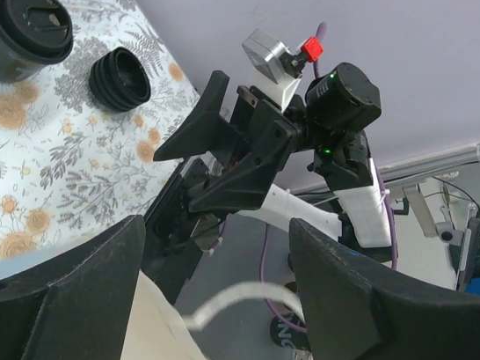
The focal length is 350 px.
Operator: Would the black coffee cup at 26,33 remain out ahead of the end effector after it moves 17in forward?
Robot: No
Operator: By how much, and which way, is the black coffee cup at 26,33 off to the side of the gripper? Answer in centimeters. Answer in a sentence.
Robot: To be in line with the black coffee cup at 26,33, the fingertips should slide 20.0cm to the left.
